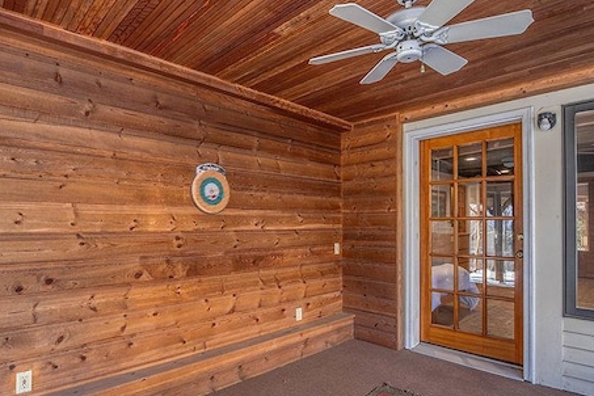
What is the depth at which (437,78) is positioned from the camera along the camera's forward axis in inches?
119

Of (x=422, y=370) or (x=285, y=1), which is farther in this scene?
(x=422, y=370)

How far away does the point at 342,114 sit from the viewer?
4.01 meters

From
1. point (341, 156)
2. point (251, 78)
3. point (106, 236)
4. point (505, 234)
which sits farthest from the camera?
point (341, 156)

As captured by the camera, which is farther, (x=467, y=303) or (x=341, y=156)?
(x=341, y=156)

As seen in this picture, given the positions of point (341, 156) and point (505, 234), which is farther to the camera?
point (341, 156)

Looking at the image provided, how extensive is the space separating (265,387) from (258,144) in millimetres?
2032

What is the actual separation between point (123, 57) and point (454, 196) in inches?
125

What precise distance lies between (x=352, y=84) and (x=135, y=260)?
2.13m

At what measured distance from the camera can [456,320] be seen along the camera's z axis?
3.82 metres

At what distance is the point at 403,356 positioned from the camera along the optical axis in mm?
3717

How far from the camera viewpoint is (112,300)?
2.50 m

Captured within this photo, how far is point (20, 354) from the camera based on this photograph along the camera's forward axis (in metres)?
2.13

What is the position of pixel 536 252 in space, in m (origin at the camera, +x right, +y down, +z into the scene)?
(1.95, 0.44, 3.21)

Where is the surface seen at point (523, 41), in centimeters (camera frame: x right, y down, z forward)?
(141, -98, 246)

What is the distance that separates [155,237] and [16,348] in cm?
101

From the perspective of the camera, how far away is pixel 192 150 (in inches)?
118

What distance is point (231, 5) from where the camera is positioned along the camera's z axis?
198cm

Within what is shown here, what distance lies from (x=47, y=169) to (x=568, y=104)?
3756 mm

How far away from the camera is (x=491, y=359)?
11.7 ft

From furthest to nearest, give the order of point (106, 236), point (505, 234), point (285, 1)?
point (505, 234), point (106, 236), point (285, 1)

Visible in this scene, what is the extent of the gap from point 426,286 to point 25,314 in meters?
3.47

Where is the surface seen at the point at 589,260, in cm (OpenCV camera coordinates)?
(222, 48, 302)
